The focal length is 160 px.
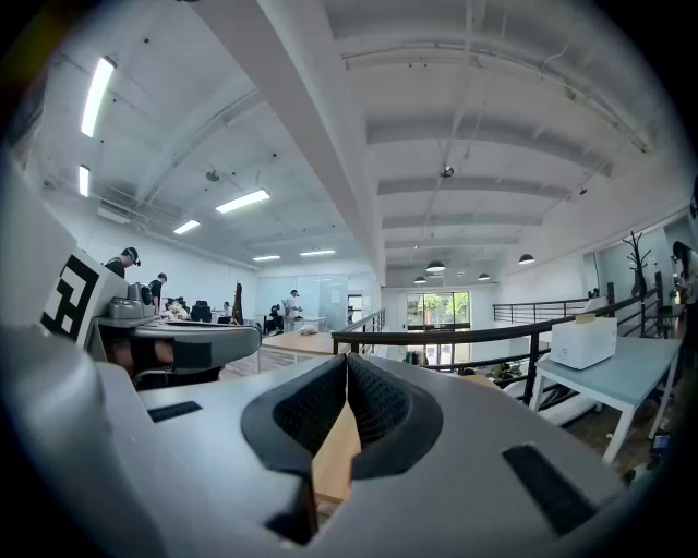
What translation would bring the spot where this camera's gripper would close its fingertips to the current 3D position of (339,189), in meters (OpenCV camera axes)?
(-0.072, -0.778, 1.167)

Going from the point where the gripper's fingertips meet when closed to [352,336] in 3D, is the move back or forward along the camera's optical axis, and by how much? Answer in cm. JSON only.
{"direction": "forward", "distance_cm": 100.8}

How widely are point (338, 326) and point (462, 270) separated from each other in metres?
5.301

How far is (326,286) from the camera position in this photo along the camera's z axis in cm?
586.5

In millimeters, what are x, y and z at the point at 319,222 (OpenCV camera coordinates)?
(-918, -1625, 4830)

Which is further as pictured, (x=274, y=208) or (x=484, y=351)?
(x=484, y=351)

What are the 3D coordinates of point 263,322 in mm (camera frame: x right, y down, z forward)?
(-3237, 1735, 5685)

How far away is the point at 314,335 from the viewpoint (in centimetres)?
222.1

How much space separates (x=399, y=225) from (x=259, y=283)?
5768 mm

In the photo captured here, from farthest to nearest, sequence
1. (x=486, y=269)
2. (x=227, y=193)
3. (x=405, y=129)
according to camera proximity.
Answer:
1. (x=486, y=269)
2. (x=227, y=193)
3. (x=405, y=129)

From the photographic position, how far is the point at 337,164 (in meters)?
1.005

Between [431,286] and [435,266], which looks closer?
[435,266]

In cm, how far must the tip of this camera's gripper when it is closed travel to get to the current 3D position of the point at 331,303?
570.4

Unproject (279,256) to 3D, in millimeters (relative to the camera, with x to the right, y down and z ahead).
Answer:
(-2669, -751, 6025)

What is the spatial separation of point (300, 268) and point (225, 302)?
9.868 feet

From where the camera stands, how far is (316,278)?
19.528 ft

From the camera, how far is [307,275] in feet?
19.737

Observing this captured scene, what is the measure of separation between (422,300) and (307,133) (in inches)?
253.05

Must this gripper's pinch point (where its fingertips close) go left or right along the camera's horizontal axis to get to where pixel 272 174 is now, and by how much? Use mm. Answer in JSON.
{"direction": "left", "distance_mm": 1517}

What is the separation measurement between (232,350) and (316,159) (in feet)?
3.909

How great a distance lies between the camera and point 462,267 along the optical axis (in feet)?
19.275

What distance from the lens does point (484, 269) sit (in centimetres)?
556.5

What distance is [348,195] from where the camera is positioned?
4.468 feet

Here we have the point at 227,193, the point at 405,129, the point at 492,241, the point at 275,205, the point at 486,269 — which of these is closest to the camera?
the point at 405,129

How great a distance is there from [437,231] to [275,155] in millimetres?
4770

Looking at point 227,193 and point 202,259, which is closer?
point 227,193

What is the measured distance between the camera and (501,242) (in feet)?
14.938
